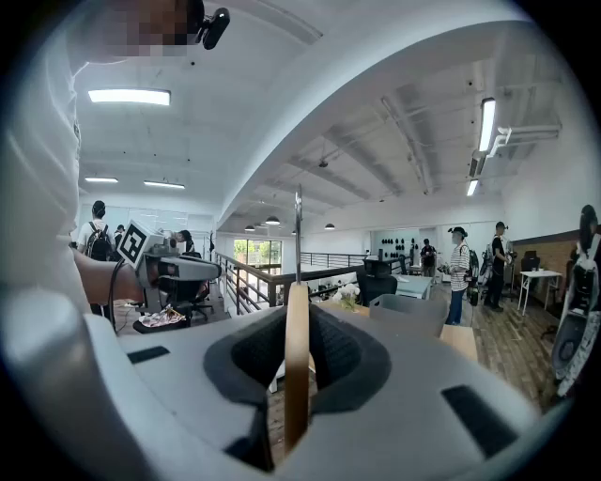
Relative to pixel 373,166, how far back does pixel 188,224 sit?
Answer:
Roughly 2.2 feet farther from the camera.
Is pixel 389,295 more remote from the camera than pixel 353,199?
Answer:
no
I'd like to know the distance between pixel 353,199 and pixel 188,224.
Answer:
Looks like 23.0 feet.
is pixel 196,270 behind pixel 357,183 depth-wise
Answer:
no
please estimate depth for pixel 202,322
Answer:
Looks like 6.0 feet.
I want to know how far pixel 389,295 is from pixel 202,322.
Answer:
That's roughly 8.5 feet.
Work out how far pixel 196,270 is from pixel 373,166.
Answer:
roughly 15.0 feet
